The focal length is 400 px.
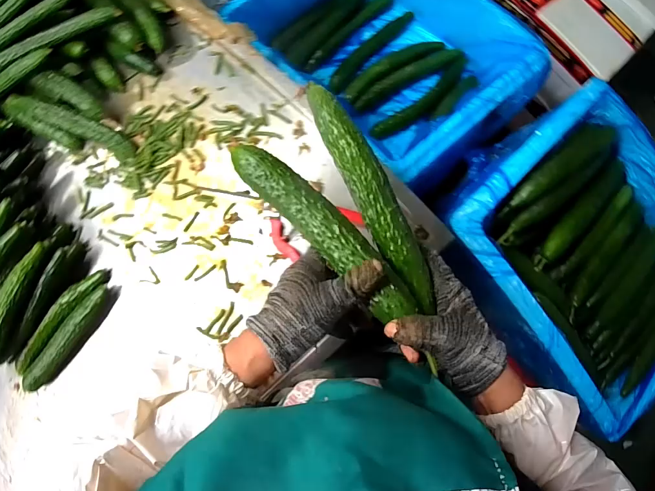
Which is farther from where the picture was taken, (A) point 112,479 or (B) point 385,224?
(B) point 385,224

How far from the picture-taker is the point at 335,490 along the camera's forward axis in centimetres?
17.5

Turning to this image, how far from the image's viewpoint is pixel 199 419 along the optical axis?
0.27 metres

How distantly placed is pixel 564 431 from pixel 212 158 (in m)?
0.49

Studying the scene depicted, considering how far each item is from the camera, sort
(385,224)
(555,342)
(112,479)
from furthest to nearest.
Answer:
(555,342)
(385,224)
(112,479)

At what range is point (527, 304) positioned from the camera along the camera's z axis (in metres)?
0.46

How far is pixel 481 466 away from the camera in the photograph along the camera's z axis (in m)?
0.19

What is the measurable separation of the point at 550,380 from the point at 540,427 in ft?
0.86

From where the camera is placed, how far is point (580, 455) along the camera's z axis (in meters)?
0.27

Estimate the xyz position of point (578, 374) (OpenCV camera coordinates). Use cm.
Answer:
(34.9, 16.7, 44.7)

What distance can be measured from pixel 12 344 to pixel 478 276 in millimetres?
668

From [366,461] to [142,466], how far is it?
0.612 feet

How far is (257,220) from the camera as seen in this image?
0.47 meters

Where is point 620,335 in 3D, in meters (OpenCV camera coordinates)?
(0.473, 0.128, 0.500)

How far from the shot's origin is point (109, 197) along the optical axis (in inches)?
19.39

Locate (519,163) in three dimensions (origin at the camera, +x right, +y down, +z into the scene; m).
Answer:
(0.257, -0.117, 0.483)

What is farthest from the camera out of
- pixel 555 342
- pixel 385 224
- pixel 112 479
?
pixel 555 342

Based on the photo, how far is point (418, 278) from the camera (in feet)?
1.09

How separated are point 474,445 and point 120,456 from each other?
10.14 inches

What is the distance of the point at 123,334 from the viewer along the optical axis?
1.541 feet

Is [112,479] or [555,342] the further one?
[555,342]

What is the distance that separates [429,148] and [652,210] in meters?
0.44
